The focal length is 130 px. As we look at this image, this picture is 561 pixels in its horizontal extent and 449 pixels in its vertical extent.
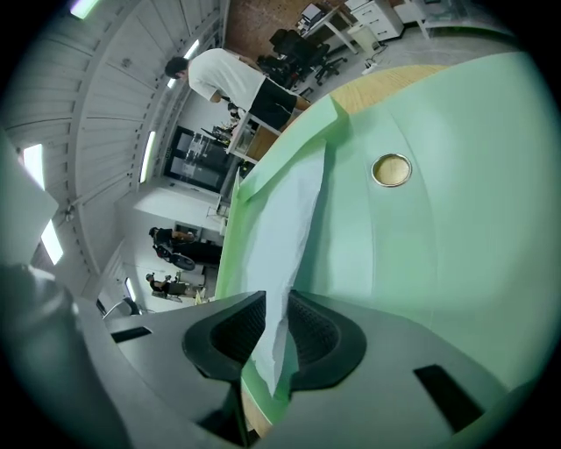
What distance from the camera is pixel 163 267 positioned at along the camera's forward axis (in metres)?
2.97

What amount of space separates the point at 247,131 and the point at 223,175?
255.6cm

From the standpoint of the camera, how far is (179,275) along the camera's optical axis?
288.6cm

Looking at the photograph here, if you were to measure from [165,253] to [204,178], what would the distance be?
11.827 feet

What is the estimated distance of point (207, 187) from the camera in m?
4.60

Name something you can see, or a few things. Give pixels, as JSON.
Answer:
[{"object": "sheet", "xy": [285, 229]}, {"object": "brass snap", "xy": [391, 169]}]

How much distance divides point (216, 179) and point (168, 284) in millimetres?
3814

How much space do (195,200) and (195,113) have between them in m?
2.89

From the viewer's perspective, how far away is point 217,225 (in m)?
3.19

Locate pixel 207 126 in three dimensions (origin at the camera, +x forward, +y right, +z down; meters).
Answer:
(3.476, -2.361, -3.302)

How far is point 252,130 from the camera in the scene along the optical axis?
230.2 cm

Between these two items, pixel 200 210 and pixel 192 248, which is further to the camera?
pixel 200 210

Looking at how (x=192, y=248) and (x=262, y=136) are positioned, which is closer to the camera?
(x=262, y=136)

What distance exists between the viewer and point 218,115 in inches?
132.81

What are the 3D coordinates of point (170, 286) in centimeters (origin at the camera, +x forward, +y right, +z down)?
(247.3, -256.2, 142.3)

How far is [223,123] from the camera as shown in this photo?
140.94 inches

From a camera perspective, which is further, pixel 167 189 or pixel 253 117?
pixel 167 189
